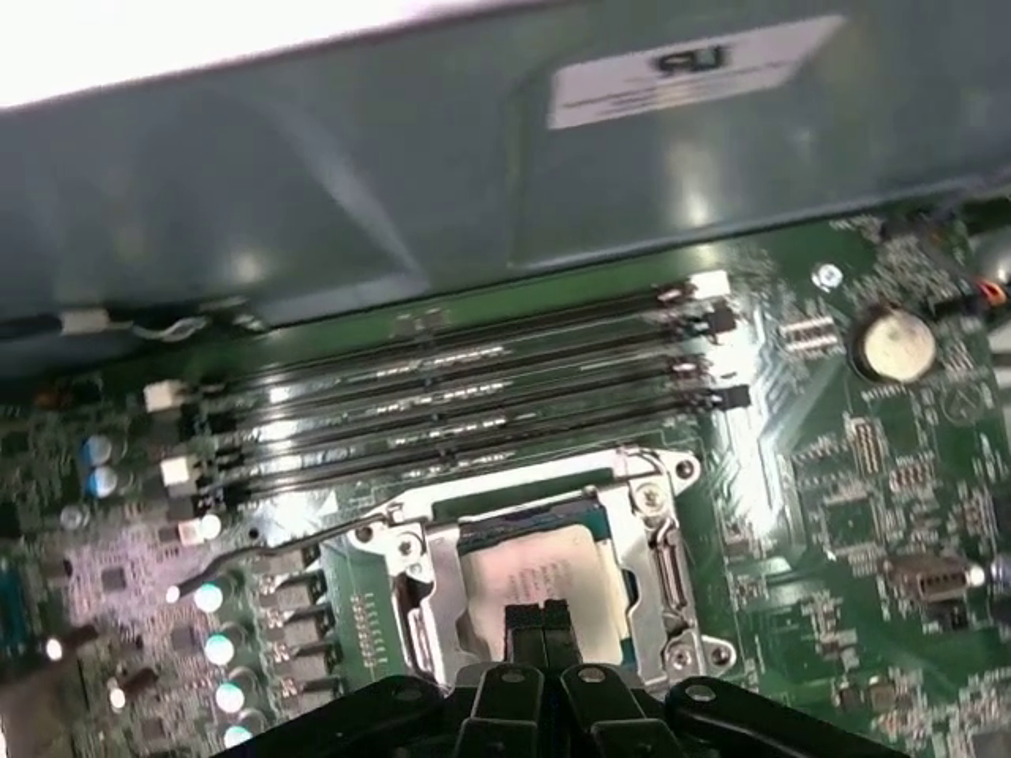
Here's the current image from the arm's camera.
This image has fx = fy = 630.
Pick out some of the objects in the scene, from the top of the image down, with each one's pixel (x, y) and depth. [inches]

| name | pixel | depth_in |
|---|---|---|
| cylindrical capacitor | [97, 449] | 6.8 |
| cylindrical capacitor | [103, 482] | 6.8 |
| green motherboard | [171, 512] | 6.4 |
| cylindrical capacitor | [210, 526] | 6.8 |
| metal CPU socket bracket | [422, 558] | 7.0 |
| cylindrical capacitor | [210, 596] | 6.8 |
| cylindrical capacitor | [67, 643] | 6.8 |
| cylindrical capacitor | [221, 648] | 6.8 |
| cylindrical capacitor | [234, 694] | 6.8 |
| cylindrical capacitor | [251, 722] | 7.1 |

